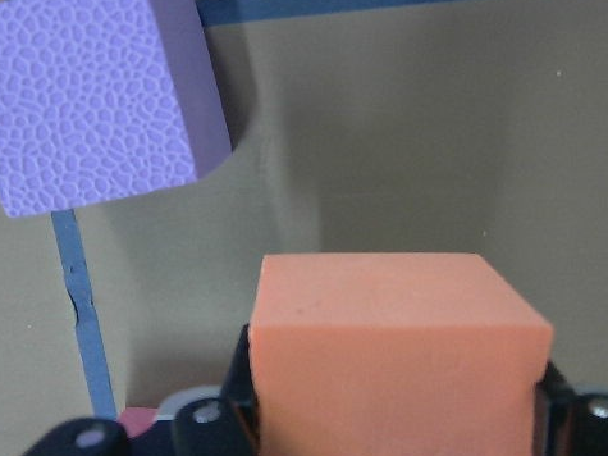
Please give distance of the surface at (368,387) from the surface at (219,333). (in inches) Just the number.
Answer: 5.6
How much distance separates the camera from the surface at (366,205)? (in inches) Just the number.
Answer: 9.3
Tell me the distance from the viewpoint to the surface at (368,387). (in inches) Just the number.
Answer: 4.8
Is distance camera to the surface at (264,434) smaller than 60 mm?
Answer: no
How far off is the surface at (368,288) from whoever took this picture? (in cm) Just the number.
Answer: 13.8
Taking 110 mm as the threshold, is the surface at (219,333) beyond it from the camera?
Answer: yes
